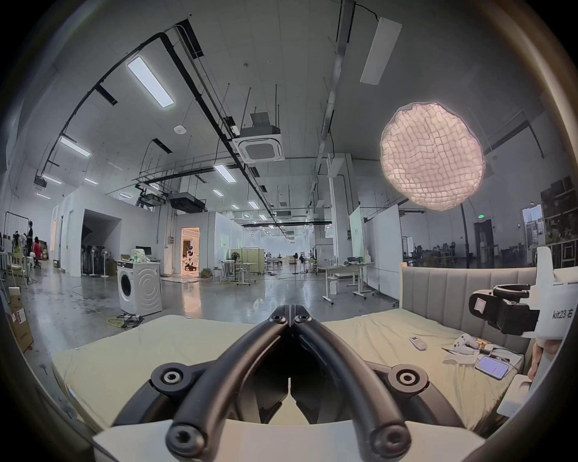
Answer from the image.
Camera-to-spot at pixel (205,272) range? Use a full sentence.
The spot at pixel (205,272) sits 6.47 m from the camera.
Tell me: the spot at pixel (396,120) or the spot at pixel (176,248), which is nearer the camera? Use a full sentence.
When the spot at pixel (396,120) and the spot at pixel (176,248) are compared by distance to the camera, the closer is the spot at pixel (396,120).
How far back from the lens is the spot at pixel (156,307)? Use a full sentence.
The distance from the camera to the spot at pixel (156,307) is 2.09 m.
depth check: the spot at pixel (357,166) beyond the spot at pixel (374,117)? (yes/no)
Yes
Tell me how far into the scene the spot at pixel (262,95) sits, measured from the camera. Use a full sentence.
The image puts the spot at pixel (262,95) at a depth of 3.77 m.
